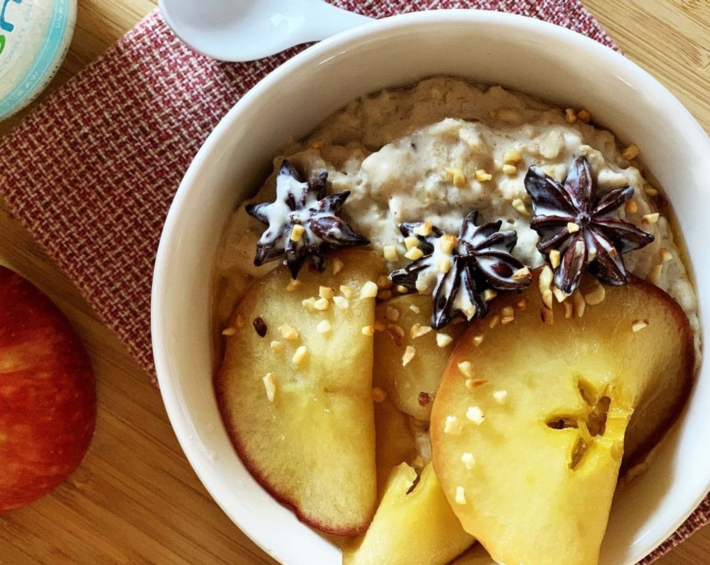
From the image, the width of the star anise pod located at 462,267 is estimated at 3.0 cm.
The maximum extent of the cooked apple slice located at 306,391 is roughly 6.1 cm.
The cooked apple slice located at 306,391 is approximately 3.6 cm in width.
The cooked apple slice located at 306,391 has a depth from the camera of 28.0 cm.
